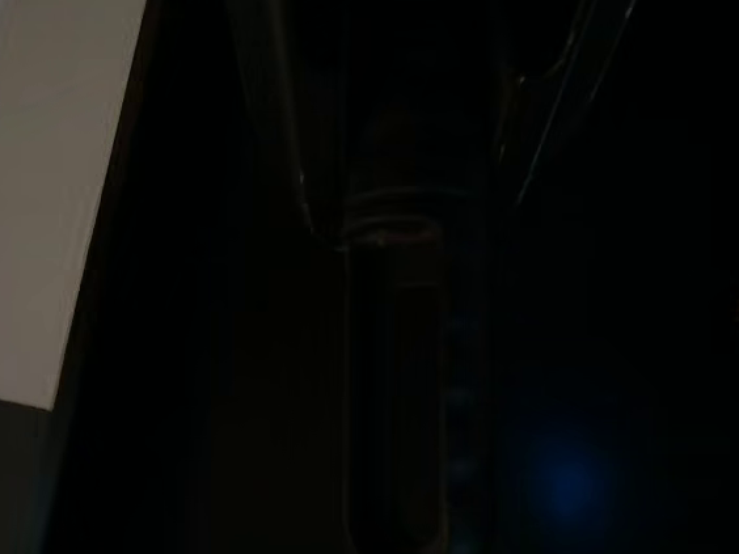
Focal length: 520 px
depth reading for the spot at [418, 249]	2.8 in
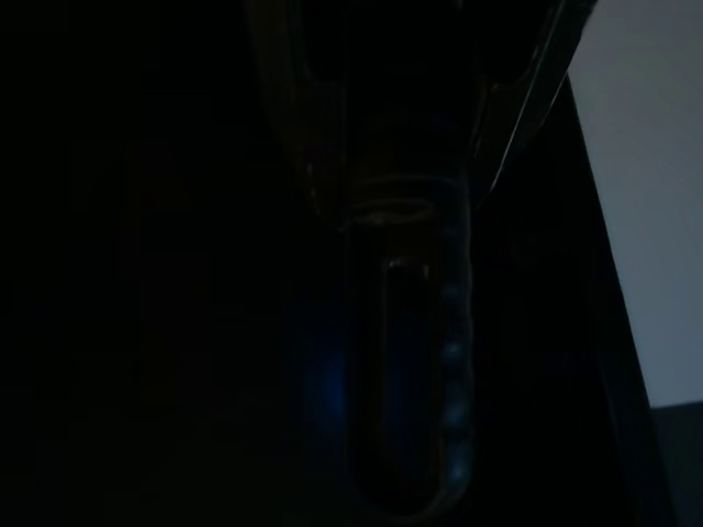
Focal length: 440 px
depth reading for the spot at [307, 74]	2.5 in
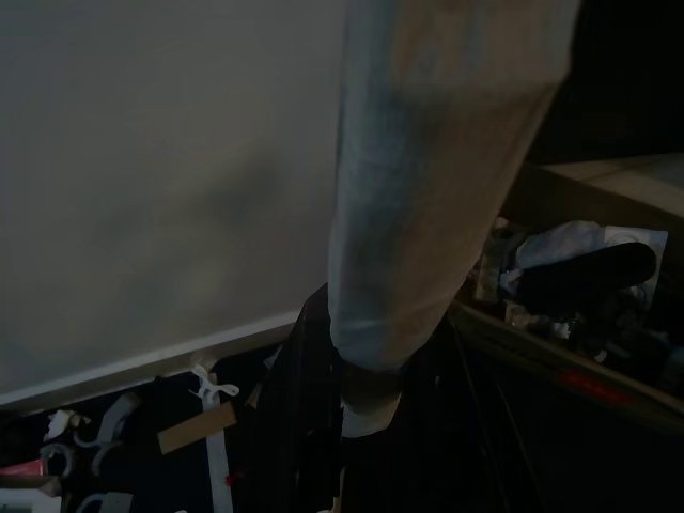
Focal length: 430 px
depth reading for the spot at [112, 241]	15.2 in
